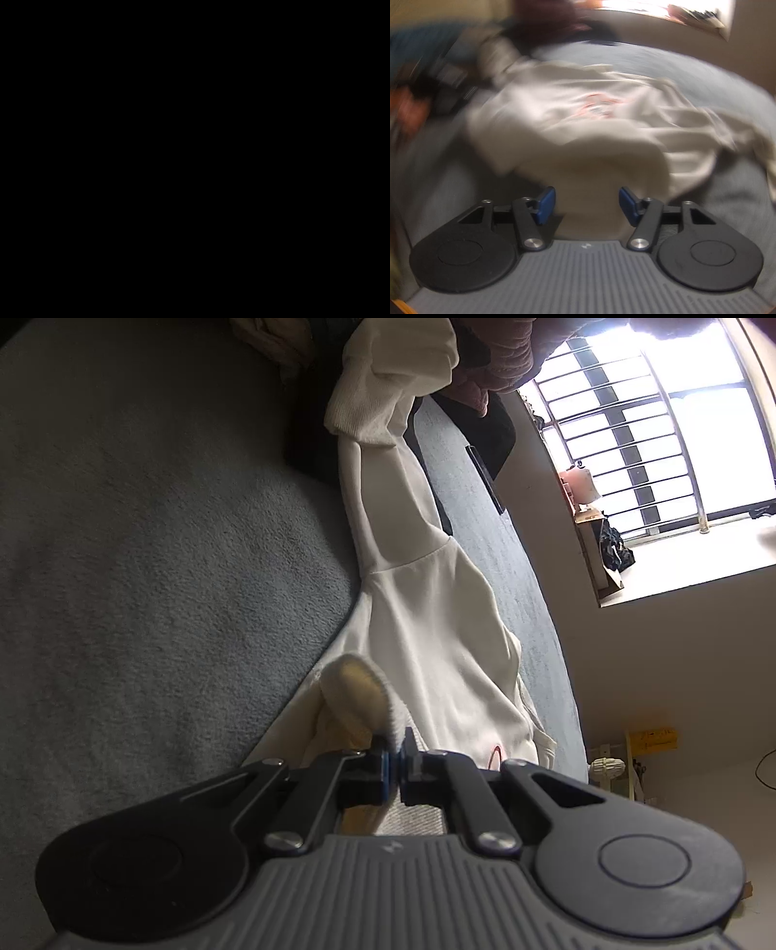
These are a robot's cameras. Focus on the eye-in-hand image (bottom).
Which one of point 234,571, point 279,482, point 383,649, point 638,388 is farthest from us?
point 638,388

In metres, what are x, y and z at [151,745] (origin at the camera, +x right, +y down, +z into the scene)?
(-0.097, 0.038, 0.122)

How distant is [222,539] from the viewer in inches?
6.69

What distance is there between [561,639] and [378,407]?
5.265 feet

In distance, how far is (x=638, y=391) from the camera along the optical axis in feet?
4.33

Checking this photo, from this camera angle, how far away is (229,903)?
0.04 m

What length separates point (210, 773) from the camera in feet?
0.46

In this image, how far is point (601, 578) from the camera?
58.71 inches

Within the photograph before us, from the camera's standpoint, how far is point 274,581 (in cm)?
19.4

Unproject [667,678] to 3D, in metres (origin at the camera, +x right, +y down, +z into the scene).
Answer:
(1.417, 0.136, 1.451)

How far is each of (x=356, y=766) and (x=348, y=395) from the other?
236 millimetres

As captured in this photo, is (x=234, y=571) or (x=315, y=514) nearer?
(x=234, y=571)

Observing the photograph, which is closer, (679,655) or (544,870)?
(544,870)

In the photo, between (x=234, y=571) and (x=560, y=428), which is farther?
(x=560, y=428)

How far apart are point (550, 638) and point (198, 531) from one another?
2.697 ft

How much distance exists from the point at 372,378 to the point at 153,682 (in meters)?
0.24

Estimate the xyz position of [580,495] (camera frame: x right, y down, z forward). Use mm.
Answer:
(979, -798, 1555)

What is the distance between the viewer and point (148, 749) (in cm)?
12.1

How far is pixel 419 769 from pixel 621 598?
1.74 m

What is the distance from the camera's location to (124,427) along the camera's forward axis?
0.400 feet

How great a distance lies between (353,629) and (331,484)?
110 millimetres

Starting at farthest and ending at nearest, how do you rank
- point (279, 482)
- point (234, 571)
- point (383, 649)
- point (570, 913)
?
point (383, 649) > point (279, 482) > point (234, 571) > point (570, 913)

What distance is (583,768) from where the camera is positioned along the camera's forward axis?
94.1 centimetres
